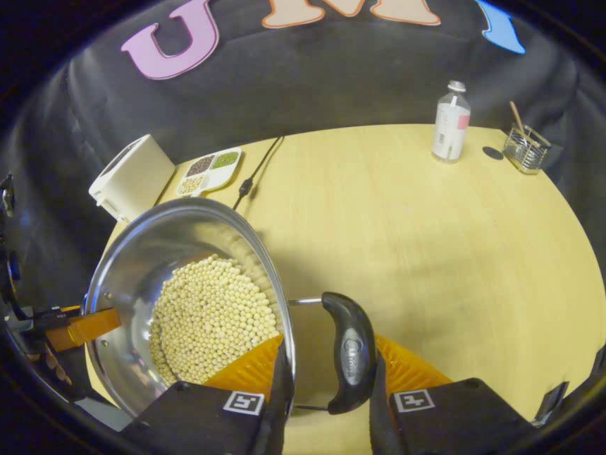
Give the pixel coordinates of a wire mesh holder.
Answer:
[526, 149]

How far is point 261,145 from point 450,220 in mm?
471

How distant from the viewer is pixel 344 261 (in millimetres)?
302

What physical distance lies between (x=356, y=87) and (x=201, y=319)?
0.562 m

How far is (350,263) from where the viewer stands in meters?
0.298

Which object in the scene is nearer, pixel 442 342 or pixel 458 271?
pixel 442 342

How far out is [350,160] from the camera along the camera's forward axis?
433 mm

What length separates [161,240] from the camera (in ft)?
0.684

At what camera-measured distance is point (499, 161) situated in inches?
13.83

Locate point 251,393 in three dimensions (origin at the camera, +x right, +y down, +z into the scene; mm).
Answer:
(-22, 69, 61)

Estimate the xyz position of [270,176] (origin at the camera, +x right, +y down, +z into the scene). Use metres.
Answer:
(-0.069, -0.121, 0.454)

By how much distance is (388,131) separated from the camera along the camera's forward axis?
1.580 ft

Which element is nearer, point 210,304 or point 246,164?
point 210,304

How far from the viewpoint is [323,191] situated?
1.291 ft

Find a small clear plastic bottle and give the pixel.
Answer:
[451, 121]

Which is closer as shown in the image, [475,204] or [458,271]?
[458,271]

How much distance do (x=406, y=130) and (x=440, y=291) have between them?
1.469 ft

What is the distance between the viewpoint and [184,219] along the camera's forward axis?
0.629ft

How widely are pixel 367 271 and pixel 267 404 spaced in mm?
248
